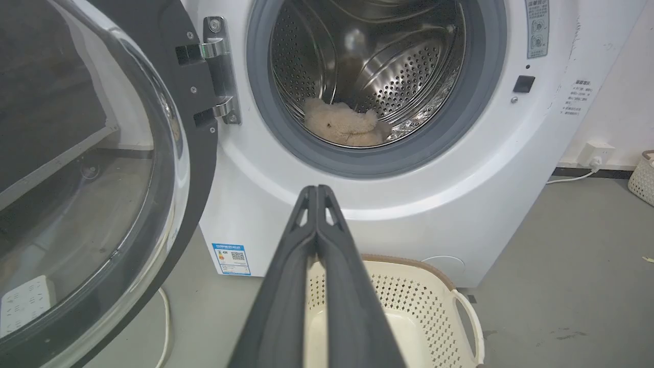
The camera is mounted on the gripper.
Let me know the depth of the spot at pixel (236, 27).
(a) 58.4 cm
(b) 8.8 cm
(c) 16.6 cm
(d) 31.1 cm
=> d
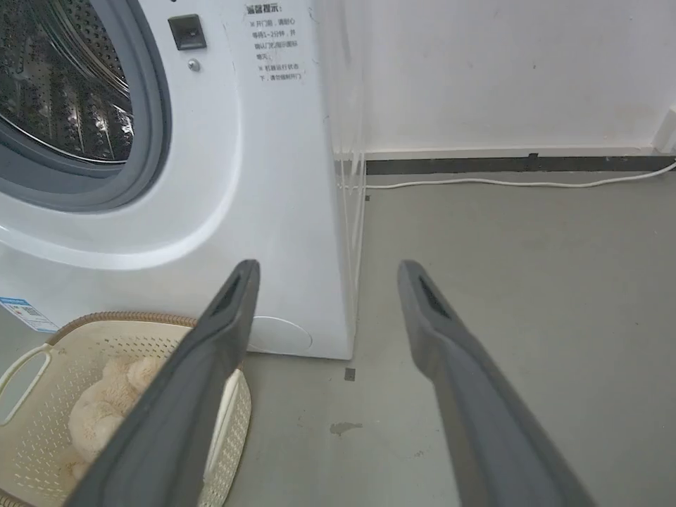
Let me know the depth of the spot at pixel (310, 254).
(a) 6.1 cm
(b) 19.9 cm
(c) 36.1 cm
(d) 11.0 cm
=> c
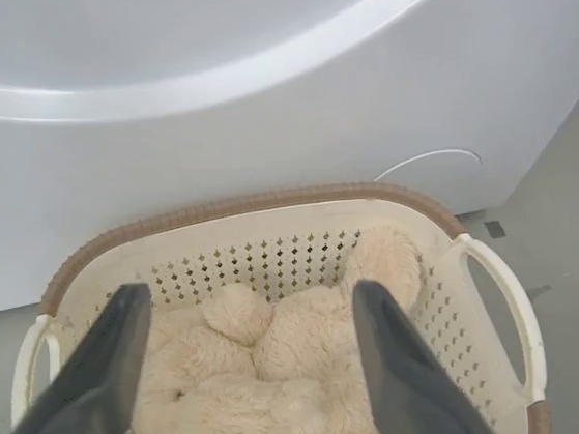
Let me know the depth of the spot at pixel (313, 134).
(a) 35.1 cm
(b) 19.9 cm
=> a
